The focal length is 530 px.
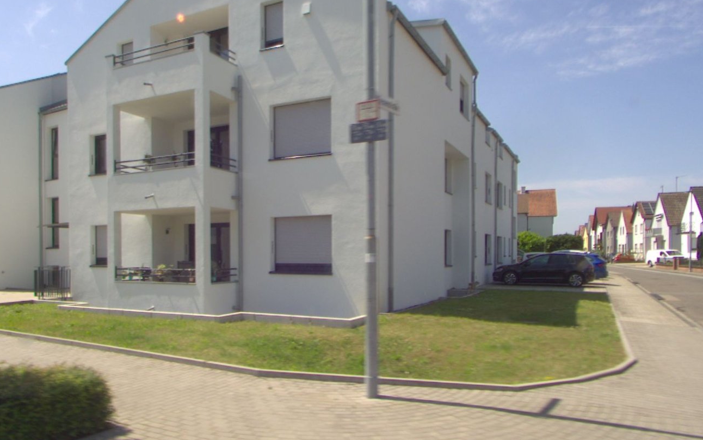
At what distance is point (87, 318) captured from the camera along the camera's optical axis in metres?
12.1

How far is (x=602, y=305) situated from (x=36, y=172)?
21736 millimetres

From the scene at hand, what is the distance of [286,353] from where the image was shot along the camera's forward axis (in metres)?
9.47

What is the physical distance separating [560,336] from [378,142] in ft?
21.4

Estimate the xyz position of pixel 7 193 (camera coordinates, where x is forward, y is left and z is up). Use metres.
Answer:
(20.62, 14.06, 1.10)

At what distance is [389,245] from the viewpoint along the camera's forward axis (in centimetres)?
1352

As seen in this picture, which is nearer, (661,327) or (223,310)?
(661,327)

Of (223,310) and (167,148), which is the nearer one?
(223,310)

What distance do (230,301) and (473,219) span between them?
12456mm

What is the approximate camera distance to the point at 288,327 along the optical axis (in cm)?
1150

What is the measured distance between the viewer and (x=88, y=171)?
55.7 ft

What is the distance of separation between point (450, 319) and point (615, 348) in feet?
11.9

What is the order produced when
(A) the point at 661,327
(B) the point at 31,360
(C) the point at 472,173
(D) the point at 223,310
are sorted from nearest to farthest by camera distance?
(B) the point at 31,360
(A) the point at 661,327
(D) the point at 223,310
(C) the point at 472,173

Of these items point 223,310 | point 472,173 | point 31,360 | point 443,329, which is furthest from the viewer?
point 472,173

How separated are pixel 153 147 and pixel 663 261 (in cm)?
5828

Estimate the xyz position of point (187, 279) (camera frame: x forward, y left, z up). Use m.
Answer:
(14.96, 4.74, -1.62)

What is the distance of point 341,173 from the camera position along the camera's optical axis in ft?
43.9

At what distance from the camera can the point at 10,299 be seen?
15882mm

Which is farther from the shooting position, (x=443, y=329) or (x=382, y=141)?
(x=443, y=329)

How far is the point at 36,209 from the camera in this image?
2167cm

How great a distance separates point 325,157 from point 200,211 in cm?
341

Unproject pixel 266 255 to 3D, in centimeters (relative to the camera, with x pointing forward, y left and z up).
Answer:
(1412, 228, -90)

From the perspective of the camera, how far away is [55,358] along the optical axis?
748 centimetres
